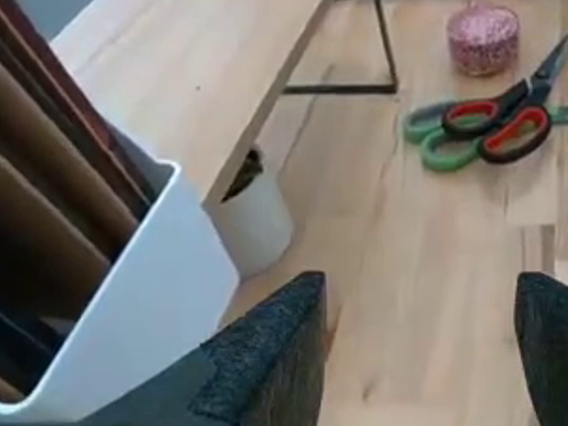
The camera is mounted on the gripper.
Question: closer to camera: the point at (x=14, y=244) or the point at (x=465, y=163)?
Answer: the point at (x=14, y=244)

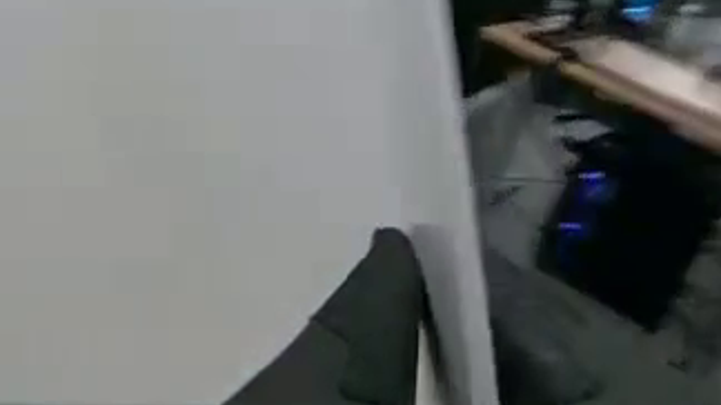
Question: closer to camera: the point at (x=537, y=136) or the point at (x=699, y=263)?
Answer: the point at (x=699, y=263)

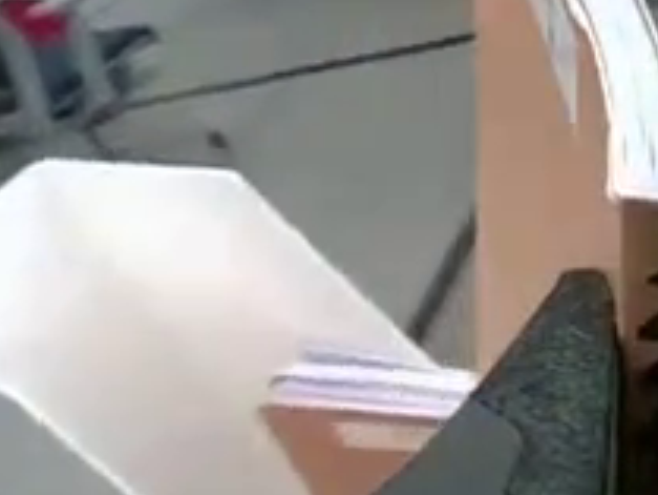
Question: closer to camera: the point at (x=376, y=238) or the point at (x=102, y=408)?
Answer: the point at (x=102, y=408)

